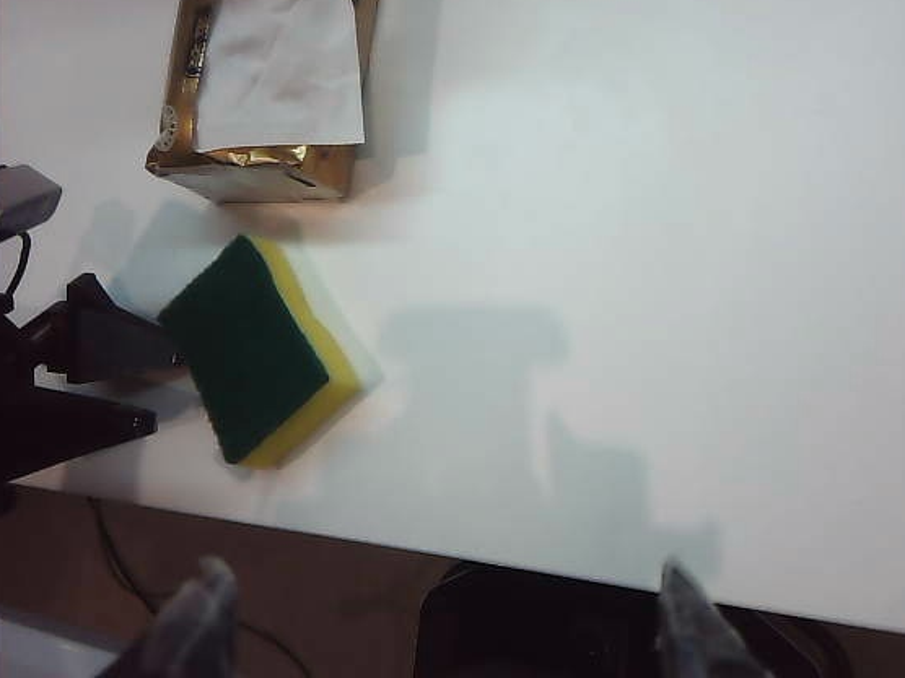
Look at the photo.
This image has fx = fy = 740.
How far left or right of the fingertips is the cardboard box @ (267, 173)?
Left 126 mm.
How far is the sponge displaced sideways from the gripper fingers?
Left 121 mm.
What forward advance puts the fingertips level with the sponge?
230 mm.
In the approach direction, what's the distance between the fingertips and the cardboard box @ (267, 173)?
287 mm.
